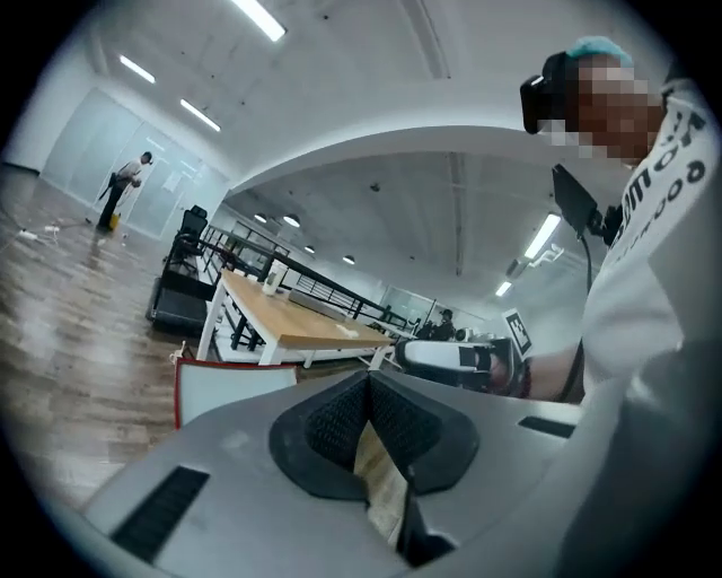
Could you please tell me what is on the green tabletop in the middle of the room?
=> The tabletop is actually light brown wood, and a whitish cup-like object is among the things on it.
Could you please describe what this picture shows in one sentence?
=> A fisheye view over a grey gripper shows a person in a headset and white top on the right, a wooden-topped table in the middle, and another person standing far off on the left of a large room.
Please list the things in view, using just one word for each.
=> Gripper, table, people, headset, chair, railing, lights, floor, ceiling
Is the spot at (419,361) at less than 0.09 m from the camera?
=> no
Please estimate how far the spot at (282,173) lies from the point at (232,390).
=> 2.89 m
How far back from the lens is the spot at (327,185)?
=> 4.15 m
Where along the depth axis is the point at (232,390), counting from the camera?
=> 0.34 m
